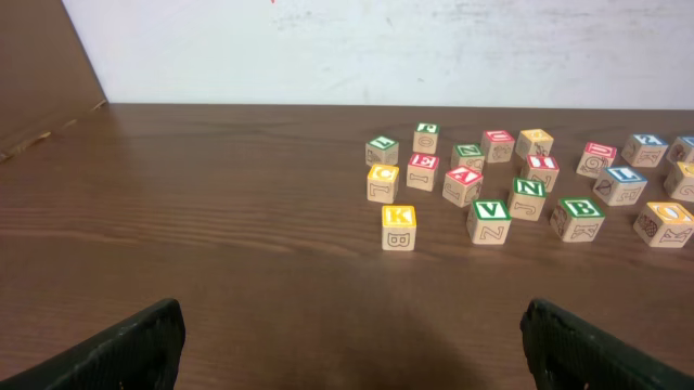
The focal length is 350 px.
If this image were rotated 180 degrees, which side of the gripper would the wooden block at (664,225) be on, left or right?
left
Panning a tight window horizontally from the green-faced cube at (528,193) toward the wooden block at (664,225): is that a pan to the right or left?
right
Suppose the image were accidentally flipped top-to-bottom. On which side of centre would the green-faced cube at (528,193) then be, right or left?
right
